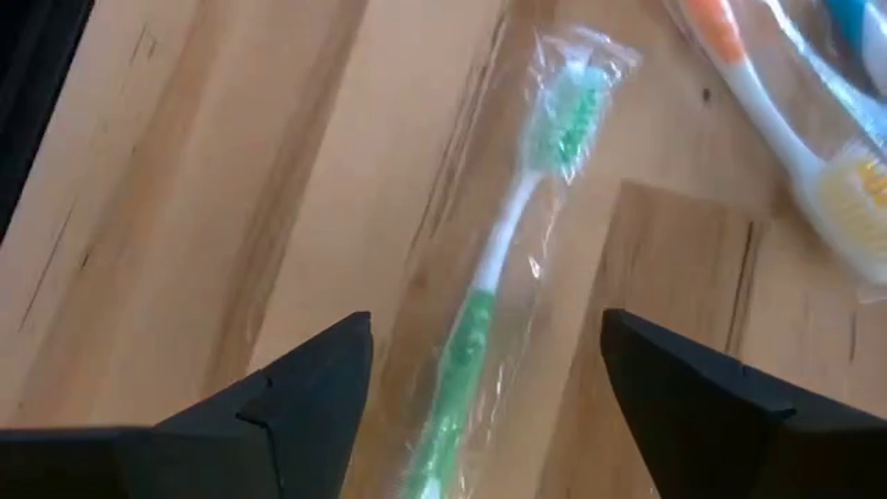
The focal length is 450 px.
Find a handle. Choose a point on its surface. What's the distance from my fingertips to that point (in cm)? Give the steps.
Where the fingertips would meet: pixel (496, 325), depth ≈ 10.9 cm
Handle: pixel (460, 369), depth ≈ 11.7 cm
Forward = object depth − fingertip depth = 11.7 − 10.9 = 0.8 cm
Right of the fingertips ≈ -0.8 cm
Down from the fingertips ≈ 1.3 cm
Total distance = √(forward² + right² + down²) = √(0.8² + (-0.8)² + 1.3²) = 1.7 cm
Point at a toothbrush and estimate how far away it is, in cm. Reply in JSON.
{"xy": [571, 103], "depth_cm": 12.7}
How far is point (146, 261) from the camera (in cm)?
13.5
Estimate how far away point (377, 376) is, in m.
0.122
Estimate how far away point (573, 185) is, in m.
0.123
